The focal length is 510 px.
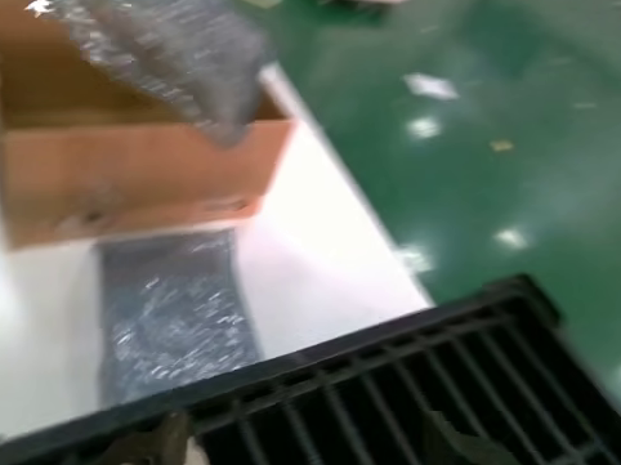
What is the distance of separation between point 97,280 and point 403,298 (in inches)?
15.44

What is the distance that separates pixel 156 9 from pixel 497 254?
1.975 m

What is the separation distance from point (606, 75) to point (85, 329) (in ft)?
15.600

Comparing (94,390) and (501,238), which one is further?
(501,238)

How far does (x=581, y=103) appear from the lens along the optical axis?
3.620 m

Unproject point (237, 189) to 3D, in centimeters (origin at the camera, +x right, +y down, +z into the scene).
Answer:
(-9.2, -5.3, 63.0)

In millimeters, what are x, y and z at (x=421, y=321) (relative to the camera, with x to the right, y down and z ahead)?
(103, 83, 480)

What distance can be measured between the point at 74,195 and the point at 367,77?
243.3 cm

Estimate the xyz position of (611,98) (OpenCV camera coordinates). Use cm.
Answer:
(225.2, -100.7, 389.5)

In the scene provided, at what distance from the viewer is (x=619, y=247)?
2.510m

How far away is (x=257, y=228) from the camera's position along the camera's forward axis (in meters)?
0.681

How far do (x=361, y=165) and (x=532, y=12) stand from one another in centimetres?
352.6

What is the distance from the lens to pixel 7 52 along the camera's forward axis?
586mm

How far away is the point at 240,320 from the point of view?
550 millimetres

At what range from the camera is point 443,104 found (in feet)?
9.340

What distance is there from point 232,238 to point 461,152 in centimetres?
215.5

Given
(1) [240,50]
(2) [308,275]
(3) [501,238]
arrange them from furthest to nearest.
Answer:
(3) [501,238] > (2) [308,275] > (1) [240,50]

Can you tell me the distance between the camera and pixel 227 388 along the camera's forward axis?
36.0 cm

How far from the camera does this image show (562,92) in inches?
143.37

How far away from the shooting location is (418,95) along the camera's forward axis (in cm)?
281.0

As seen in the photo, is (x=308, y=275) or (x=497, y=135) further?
(x=497, y=135)

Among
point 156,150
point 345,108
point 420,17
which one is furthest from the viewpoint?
point 420,17
